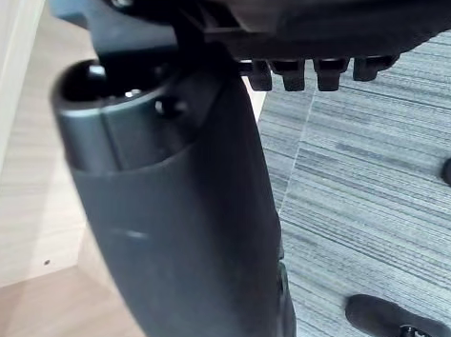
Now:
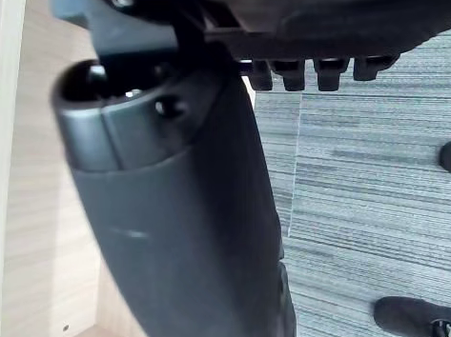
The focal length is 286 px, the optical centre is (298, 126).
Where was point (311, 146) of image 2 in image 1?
[317, 134]
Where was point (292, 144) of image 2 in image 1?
[298, 128]
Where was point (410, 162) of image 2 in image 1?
[412, 168]
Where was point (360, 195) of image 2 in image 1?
[356, 192]
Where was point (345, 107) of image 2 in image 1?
[358, 102]
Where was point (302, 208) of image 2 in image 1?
[296, 193]
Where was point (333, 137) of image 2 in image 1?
[340, 130]
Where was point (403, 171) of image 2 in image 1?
[404, 177]
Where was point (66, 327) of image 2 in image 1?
[47, 262]
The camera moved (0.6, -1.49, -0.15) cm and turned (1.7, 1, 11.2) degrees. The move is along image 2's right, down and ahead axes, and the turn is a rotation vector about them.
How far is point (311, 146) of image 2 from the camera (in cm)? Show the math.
In image 1: (317, 134)
Lens distortion: small
Without the rotation = (317, 134) rotated by (-1.7, -1, -11.2) degrees = (314, 139)
Parallax in y = 139 - 146 = -7 px, too small to triangulate
Estimated depth ~ 62.6 cm
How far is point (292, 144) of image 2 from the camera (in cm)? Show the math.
In image 1: (298, 128)
Lens distortion: small
Without the rotation = (298, 128) rotated by (-1.7, -1, -11.2) degrees = (294, 137)
Parallax in y = 137 - 144 = -7 px, too small to triangulate
Estimated depth ~ 64.1 cm
